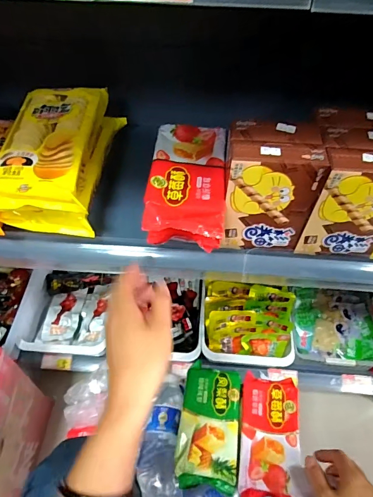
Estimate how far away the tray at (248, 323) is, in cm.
83.5
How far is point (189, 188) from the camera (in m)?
0.46
